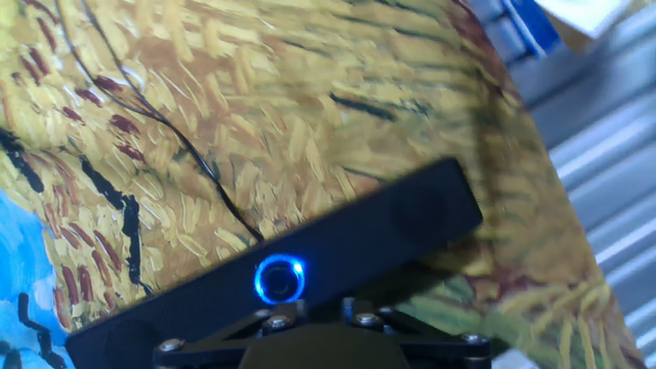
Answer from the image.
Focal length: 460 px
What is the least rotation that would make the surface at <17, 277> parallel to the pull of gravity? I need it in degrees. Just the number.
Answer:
90
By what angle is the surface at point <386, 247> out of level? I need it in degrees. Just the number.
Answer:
2
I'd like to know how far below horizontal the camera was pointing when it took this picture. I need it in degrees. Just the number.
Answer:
88
